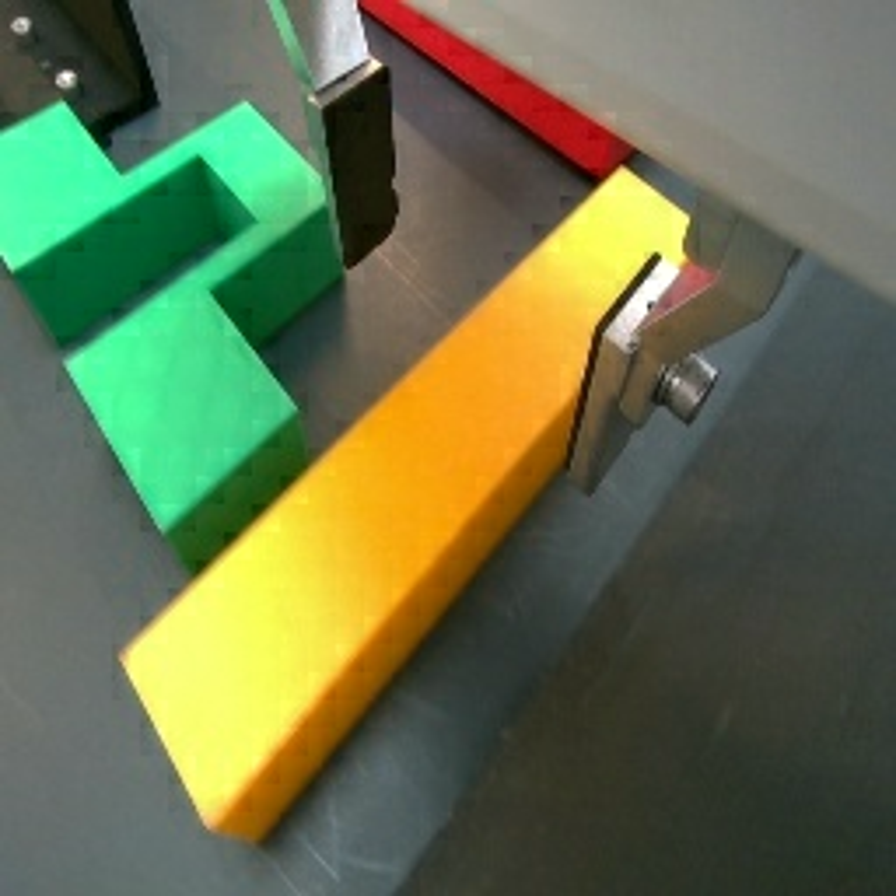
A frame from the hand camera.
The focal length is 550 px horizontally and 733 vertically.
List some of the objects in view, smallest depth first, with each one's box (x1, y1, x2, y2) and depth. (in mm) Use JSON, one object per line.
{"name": "yellow rectangular block", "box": [122, 172, 686, 840], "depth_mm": 123}
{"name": "green block", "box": [66, 284, 304, 570], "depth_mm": 156}
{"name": "green block", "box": [0, 105, 343, 346], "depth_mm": 207}
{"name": "red block", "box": [360, 0, 634, 178], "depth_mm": 243}
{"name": "black metal bracket", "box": [0, 0, 158, 140], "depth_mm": 278}

